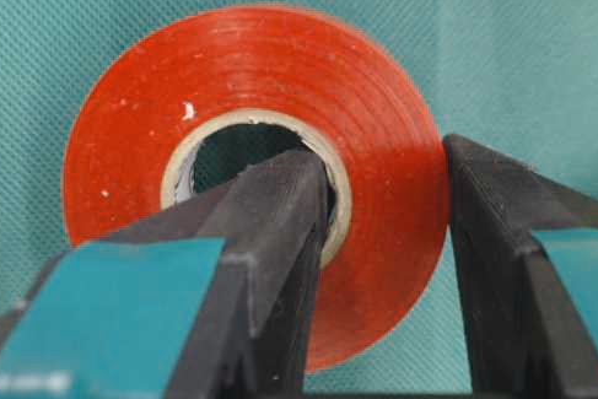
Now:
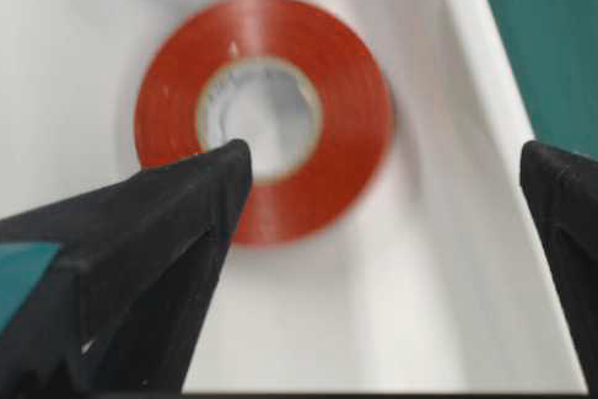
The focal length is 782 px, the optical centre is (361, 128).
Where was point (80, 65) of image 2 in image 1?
out of view
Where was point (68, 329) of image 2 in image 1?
on the gripper
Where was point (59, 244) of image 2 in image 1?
on the gripper
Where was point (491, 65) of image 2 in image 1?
out of view
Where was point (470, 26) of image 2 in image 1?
out of view
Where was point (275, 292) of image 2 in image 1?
out of view
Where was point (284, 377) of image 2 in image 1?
out of view
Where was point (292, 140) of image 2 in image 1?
out of view
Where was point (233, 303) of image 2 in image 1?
out of view
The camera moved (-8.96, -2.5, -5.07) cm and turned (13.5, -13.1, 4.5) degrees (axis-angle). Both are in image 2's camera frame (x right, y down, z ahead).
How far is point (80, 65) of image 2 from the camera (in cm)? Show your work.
Same point in image 1: out of view, so can't triangulate
Estimated depth ~ 25.1 cm
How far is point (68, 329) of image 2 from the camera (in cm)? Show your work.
Same point in image 1: it moves with the camera, so can't triangulate
Estimated depth ~ 9.3 cm
